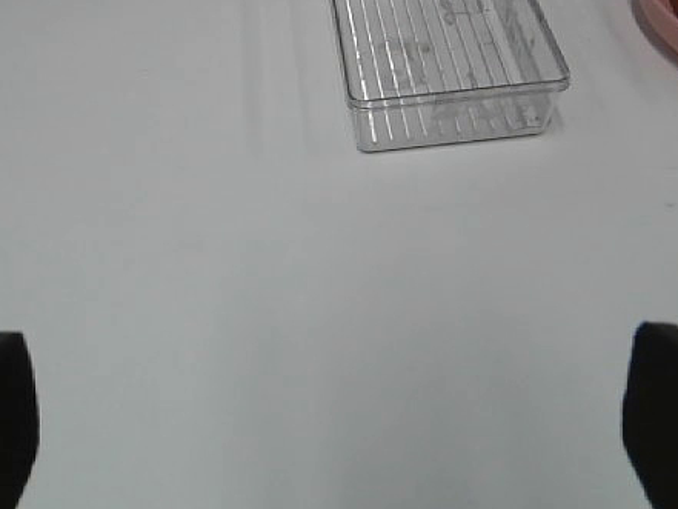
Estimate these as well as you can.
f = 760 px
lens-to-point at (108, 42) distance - 21.6 in
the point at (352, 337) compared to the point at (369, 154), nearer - the point at (352, 337)
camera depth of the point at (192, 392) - 15.3 in
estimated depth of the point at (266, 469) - 14.3 in
